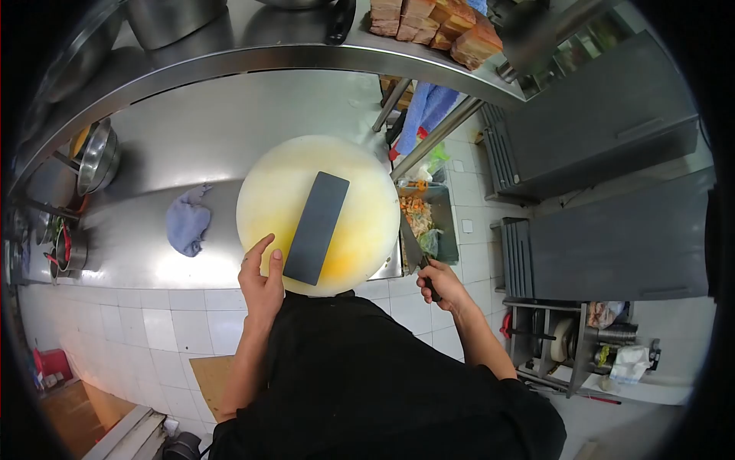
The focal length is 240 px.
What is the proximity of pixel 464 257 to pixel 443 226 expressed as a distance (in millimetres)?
762

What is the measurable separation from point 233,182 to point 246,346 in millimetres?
414

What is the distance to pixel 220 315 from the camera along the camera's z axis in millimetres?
1172

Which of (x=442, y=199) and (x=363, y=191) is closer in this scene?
(x=363, y=191)

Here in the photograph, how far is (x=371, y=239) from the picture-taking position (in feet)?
1.673

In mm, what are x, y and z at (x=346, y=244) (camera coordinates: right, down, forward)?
(-37, 1, 495)

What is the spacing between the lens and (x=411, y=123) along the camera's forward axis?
50.0cm

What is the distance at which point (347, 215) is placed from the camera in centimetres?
49.8

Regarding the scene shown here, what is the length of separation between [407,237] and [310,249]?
0.263m

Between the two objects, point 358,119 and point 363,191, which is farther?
point 358,119

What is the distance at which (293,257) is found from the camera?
44.1cm

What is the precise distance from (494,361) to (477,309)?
0.373 ft

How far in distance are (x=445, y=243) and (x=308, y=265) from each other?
720 millimetres

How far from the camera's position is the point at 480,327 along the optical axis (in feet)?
1.306

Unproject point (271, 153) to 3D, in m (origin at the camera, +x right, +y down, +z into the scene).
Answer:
(-0.205, -0.198, 0.467)

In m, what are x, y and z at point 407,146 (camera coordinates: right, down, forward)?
(0.111, -0.243, 0.550)

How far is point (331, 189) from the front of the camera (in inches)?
18.19

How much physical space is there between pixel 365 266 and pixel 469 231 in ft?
4.579

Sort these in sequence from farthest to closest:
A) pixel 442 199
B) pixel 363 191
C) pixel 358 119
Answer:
pixel 442 199 → pixel 358 119 → pixel 363 191

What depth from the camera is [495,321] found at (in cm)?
157.9

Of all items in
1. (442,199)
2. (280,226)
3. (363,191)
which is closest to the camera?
(280,226)

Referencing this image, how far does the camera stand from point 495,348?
1.201 feet
